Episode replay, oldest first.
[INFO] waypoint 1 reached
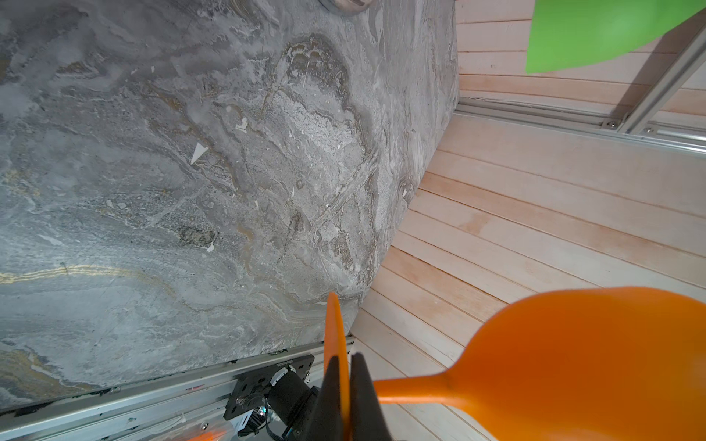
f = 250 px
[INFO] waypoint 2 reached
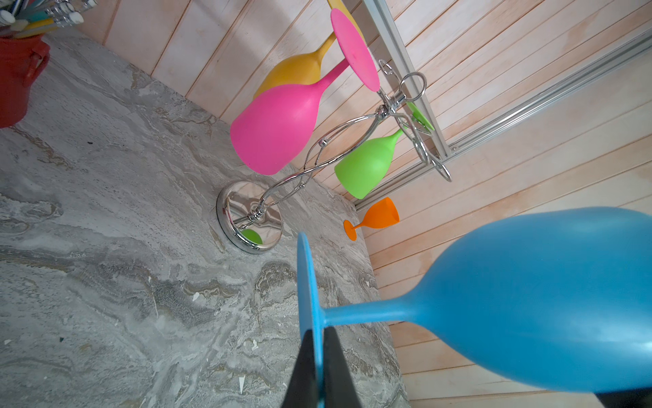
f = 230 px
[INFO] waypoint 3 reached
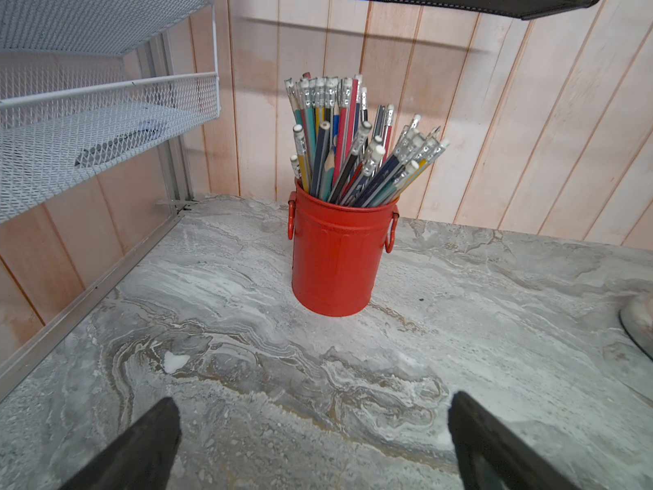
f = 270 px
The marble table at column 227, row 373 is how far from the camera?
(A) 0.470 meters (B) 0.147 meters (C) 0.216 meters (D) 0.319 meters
(C)
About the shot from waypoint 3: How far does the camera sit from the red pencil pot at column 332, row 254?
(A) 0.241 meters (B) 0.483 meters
(A)
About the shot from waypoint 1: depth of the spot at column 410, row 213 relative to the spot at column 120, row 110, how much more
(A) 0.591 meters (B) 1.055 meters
(A)
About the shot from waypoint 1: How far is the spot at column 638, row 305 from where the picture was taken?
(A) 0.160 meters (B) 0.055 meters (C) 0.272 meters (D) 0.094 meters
(D)
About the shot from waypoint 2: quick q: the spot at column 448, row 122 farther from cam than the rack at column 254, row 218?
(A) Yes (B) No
(A)
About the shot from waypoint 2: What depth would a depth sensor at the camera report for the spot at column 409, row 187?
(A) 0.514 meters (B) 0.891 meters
(B)
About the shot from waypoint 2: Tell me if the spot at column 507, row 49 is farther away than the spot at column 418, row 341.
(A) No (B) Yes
(A)
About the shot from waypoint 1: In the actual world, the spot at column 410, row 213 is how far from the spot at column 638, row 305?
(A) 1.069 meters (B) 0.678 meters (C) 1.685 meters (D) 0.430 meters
(B)
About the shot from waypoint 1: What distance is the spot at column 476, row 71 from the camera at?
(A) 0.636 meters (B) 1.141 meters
(A)
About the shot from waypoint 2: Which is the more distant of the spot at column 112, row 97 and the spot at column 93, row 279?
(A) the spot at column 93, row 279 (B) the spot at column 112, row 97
(B)
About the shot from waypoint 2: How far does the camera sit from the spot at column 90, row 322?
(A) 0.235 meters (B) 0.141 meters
(A)
